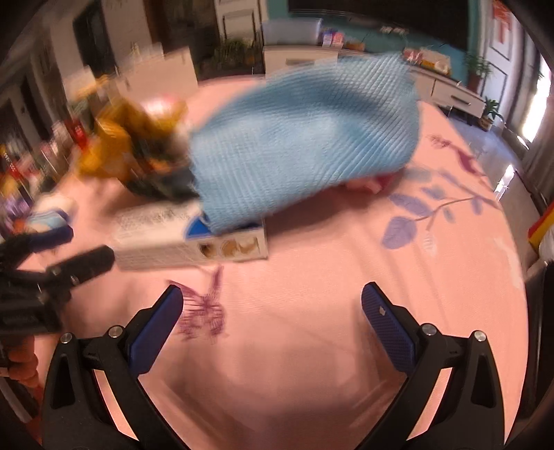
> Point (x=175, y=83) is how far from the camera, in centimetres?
About 34.6 cm.
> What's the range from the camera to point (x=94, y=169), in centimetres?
About 12.9 cm.
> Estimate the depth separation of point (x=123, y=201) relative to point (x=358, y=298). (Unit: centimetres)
About 8.2 cm.
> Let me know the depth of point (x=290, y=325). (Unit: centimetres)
About 12.4 cm.
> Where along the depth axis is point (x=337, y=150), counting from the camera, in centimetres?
About 13.9 cm.
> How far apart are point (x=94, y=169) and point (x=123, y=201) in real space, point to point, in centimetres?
About 8.8 cm.
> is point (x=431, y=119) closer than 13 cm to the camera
No.
